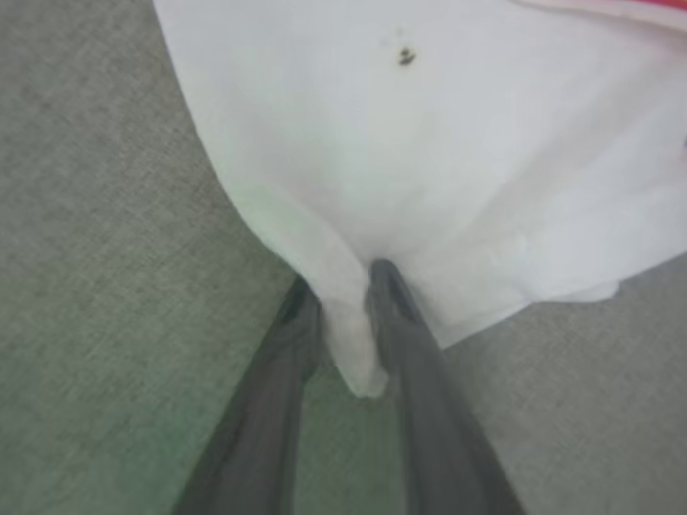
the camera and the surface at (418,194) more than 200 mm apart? No.
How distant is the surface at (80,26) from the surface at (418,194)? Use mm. Estimated: 94 mm.
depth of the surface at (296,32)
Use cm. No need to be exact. Maybe 9 cm.
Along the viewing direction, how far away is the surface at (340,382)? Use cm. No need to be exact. It's 10 cm away.
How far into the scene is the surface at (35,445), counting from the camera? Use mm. Approximately 93 mm.
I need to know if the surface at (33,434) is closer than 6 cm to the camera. No.
